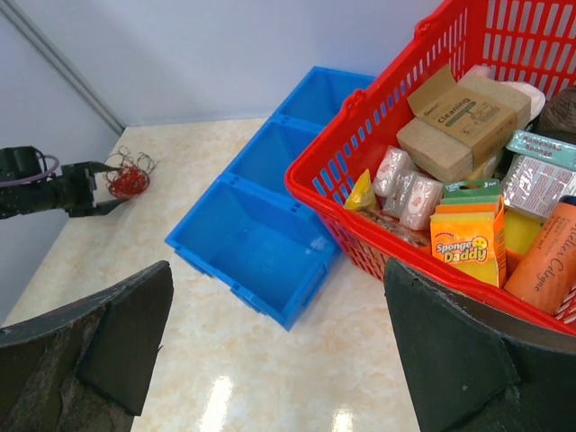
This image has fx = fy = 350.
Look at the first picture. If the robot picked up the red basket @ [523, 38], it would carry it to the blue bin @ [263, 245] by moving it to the left in the frame.
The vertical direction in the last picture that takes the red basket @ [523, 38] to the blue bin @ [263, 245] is down.
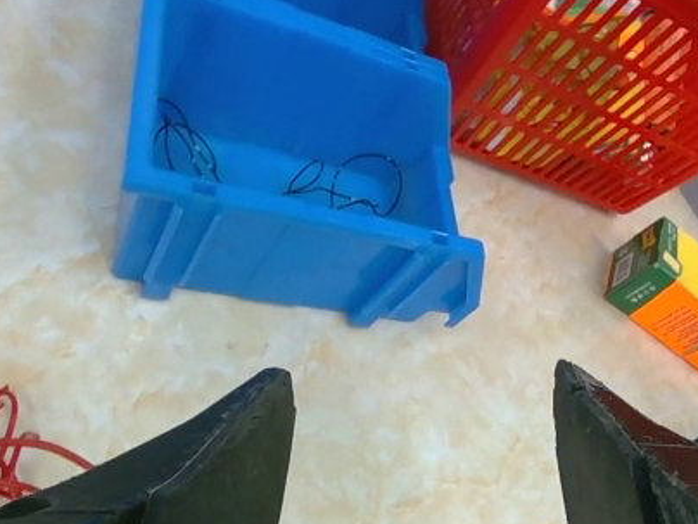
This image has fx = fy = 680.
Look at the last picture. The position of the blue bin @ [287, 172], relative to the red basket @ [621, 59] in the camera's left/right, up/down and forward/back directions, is 25.0 cm to the left, 8.7 cm down and 1.1 cm back.
